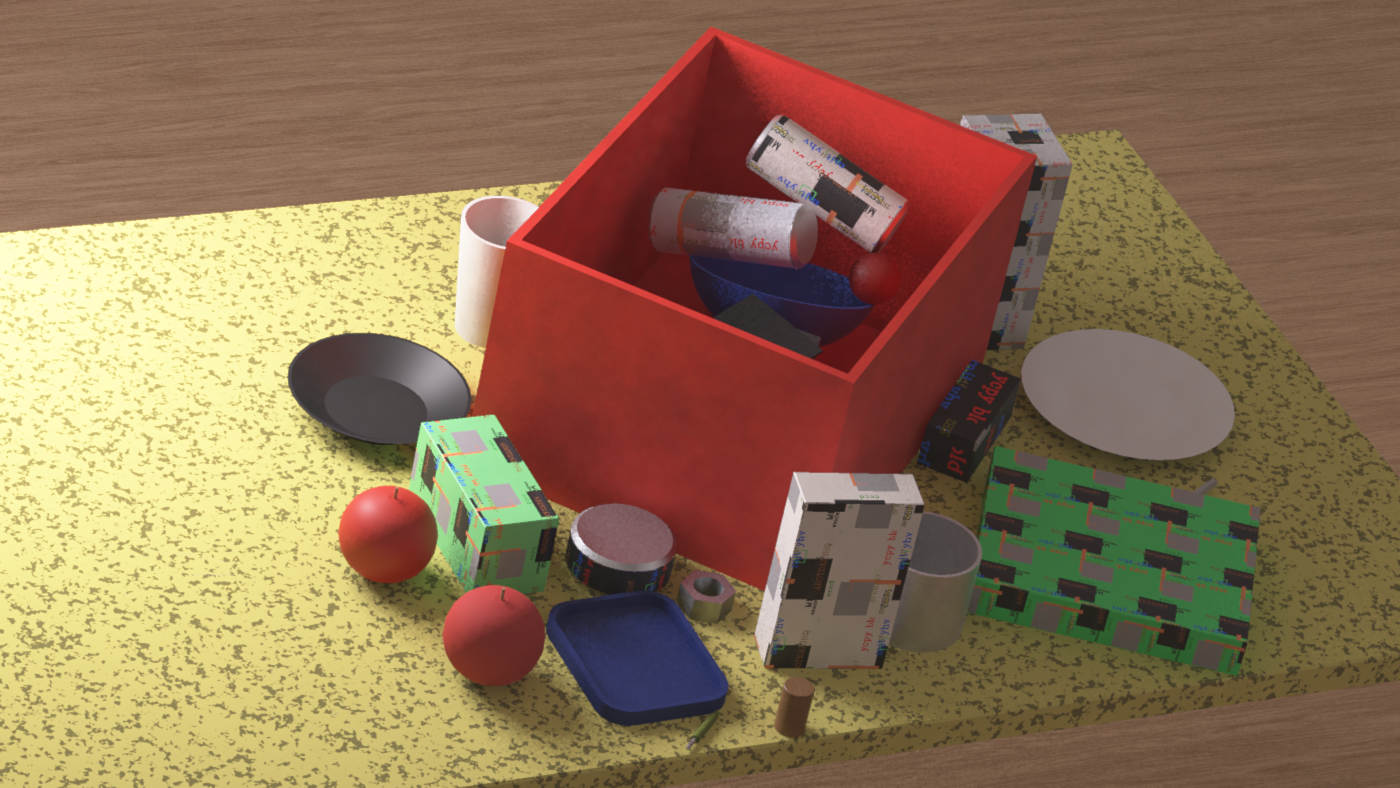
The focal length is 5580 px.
Out of the nut at pixel x=706, y=596 and the spot at x=720, y=784, closest to the camera is the nut at pixel x=706, y=596.
A straight line from the plate at pixel x=1128, y=394 to the nut at pixel x=706, y=596 would be 0.5 m long.
The spot at x=619, y=529 is at a depth of 4.4 m.
